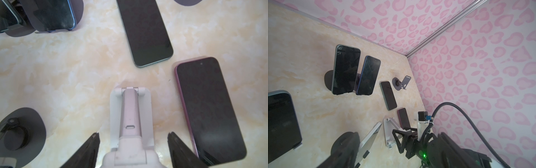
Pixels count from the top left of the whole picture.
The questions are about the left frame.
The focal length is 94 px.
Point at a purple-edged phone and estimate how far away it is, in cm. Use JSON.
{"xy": [210, 109], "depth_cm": 14.3}
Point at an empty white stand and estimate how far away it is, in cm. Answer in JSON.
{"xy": [130, 113], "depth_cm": 10.1}
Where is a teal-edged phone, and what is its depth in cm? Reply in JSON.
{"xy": [146, 31], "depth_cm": 16.9}
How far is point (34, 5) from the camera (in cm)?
14.2
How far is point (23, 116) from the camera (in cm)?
15.8
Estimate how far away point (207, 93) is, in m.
0.146
